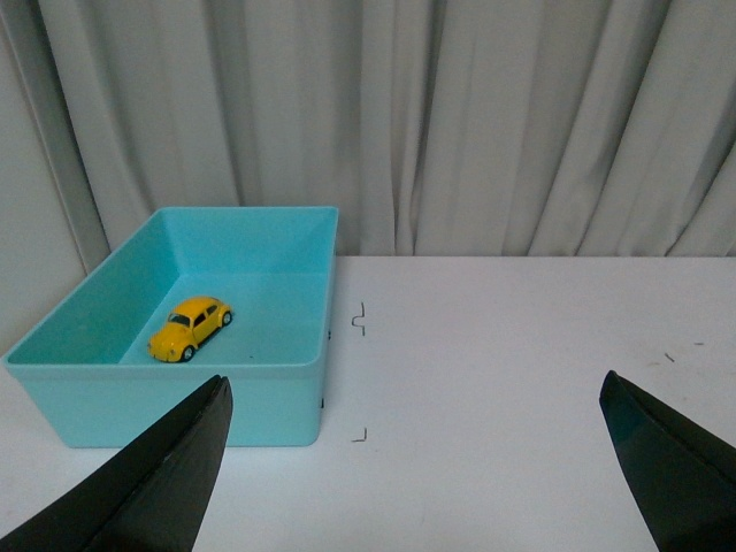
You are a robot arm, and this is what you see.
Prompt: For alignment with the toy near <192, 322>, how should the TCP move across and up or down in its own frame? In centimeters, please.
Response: left 19.3, down 20.9

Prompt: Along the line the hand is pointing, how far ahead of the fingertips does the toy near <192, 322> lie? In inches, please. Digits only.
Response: 12.6

